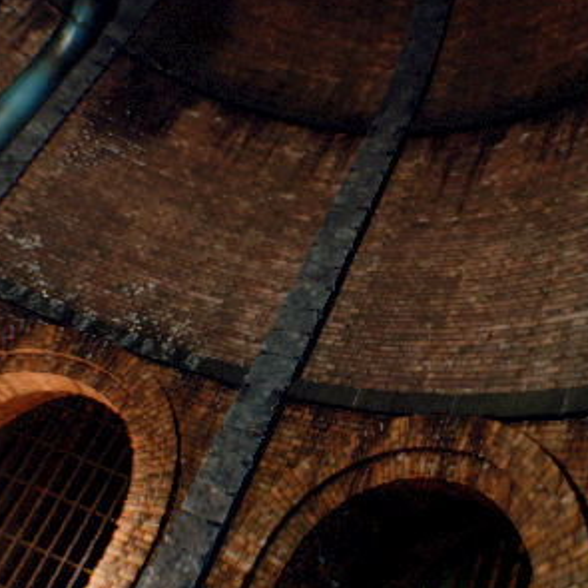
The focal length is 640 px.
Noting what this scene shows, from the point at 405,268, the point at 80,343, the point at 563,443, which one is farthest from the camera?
the point at 80,343

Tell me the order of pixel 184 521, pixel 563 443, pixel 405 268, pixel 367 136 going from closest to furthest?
pixel 563 443 < pixel 184 521 < pixel 405 268 < pixel 367 136

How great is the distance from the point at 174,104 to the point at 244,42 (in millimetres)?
1971

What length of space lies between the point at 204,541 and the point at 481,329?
4.10 m

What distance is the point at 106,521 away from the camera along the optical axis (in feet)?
36.0

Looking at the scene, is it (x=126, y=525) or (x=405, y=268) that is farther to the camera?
(x=405, y=268)

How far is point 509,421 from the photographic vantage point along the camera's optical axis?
6213 mm

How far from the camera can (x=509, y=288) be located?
743cm

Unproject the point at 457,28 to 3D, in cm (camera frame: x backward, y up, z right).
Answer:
(-1133, 467, 293)

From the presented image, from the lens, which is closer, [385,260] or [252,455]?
[252,455]

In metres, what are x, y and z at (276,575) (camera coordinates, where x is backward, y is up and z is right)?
(-7.02, -3.15, -0.18)

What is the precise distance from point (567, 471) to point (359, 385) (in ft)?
10.3

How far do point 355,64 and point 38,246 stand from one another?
21.0 ft

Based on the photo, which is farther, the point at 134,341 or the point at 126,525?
the point at 134,341

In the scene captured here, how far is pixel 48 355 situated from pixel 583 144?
7.95 m

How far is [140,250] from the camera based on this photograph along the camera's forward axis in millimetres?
10460

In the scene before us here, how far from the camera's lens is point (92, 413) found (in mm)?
11936

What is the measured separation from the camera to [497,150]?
30.5 feet

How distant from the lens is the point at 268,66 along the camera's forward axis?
12347 millimetres

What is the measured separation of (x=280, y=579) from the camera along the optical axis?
276 inches

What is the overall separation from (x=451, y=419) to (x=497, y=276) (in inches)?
81.8

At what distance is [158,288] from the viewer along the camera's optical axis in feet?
33.2

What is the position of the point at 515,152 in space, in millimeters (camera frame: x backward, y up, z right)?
(-8999, 2010, 3193)
